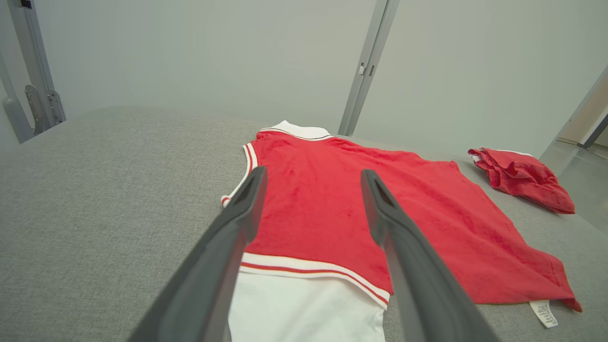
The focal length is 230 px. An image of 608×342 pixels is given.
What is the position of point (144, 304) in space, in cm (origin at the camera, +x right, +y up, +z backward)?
(-12.5, -11.0, -17.5)

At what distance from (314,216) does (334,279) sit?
3.03 inches

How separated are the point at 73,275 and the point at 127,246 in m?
0.042

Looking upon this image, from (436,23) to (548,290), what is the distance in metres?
0.762

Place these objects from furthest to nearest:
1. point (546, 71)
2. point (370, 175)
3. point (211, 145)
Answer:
point (546, 71) → point (211, 145) → point (370, 175)

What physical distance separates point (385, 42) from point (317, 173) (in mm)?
599

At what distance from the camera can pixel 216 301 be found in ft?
0.207

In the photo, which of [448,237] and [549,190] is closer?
[448,237]

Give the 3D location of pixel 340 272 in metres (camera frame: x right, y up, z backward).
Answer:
(0.033, -0.101, -0.215)

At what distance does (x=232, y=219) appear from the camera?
0.080 meters

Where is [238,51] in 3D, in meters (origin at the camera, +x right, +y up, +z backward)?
(-0.198, 0.335, -0.691)

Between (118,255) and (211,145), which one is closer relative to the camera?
(118,255)

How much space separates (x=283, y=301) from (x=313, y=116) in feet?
2.247

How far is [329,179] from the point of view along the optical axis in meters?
0.340

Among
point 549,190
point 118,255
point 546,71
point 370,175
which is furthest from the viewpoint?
point 546,71

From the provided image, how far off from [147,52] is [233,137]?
1.683 ft

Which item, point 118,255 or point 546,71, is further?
point 546,71

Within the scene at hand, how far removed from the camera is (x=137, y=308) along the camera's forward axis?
0.172 metres

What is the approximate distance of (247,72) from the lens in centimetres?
72.4

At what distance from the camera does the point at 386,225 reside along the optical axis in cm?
7.4

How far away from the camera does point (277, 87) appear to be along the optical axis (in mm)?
754

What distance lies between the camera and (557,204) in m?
0.416

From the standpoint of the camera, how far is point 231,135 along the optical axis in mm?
409
